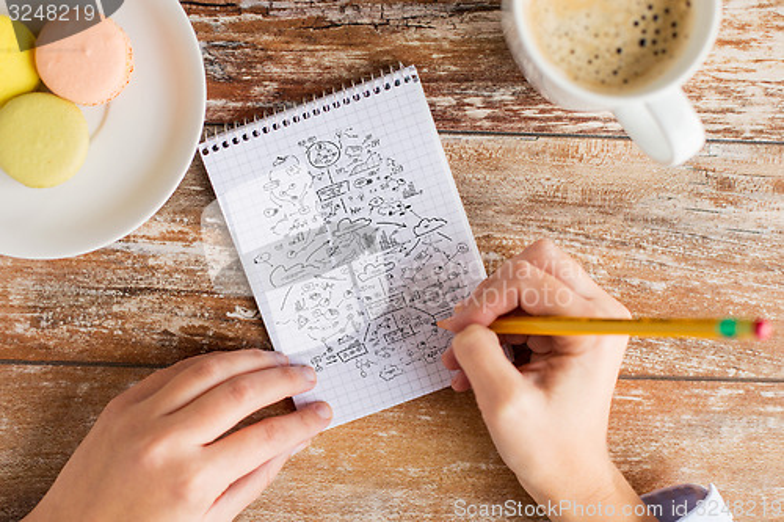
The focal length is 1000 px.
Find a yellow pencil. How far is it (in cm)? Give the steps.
Pixel: (634, 326)
Edges: (490, 326), (772, 329)
Span in the image = sqrt((772 - 490)^2 + (329 - 326)^2) = 282 px
True span: about 11.5 cm
Depth = focal length * true span / span in the image = 1000 * 11.5 / 282 = 40.8 cm
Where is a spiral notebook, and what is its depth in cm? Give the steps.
Pixel: (352, 240)
Edges: (317, 99), (389, 406)
Span in the image = sqrt((389 - 317)^2 + (406 - 99)^2) = 315 px
True span: about 16.0 cm
Depth = focal length * true span / span in the image = 1000 * 16.0 / 315 = 50.8 cm
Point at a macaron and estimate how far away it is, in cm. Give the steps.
Pixel: (85, 60)
Edges: (38, 46), (130, 72)
Span in the image = sqrt((130 - 38)^2 + (72 - 46)^2) = 96 px
True span: about 4.5 cm
Depth = focal length * true span / span in the image = 1000 * 4.5 / 96 = 46.9 cm
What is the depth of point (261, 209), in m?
0.506
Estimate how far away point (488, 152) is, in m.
0.511
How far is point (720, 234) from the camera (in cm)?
51.4
